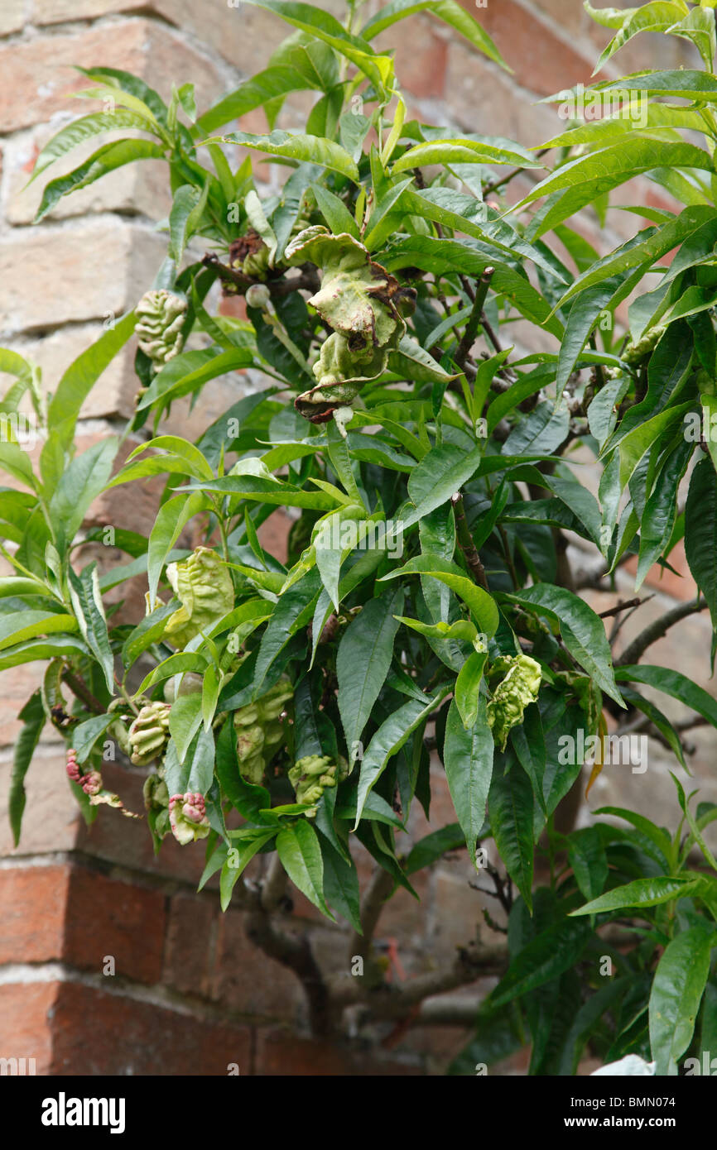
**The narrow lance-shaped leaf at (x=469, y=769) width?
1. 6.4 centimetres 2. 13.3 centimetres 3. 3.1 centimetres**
3.

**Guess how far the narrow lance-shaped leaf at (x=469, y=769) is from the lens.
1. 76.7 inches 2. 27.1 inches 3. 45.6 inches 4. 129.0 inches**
3.

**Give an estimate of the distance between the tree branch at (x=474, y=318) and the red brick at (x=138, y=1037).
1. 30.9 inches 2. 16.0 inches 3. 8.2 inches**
1.

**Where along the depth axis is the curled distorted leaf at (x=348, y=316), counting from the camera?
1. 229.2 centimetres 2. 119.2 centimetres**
2.

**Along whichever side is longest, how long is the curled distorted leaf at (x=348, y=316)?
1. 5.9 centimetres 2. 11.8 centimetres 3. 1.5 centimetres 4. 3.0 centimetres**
2.

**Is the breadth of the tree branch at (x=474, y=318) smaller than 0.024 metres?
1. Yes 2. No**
1.

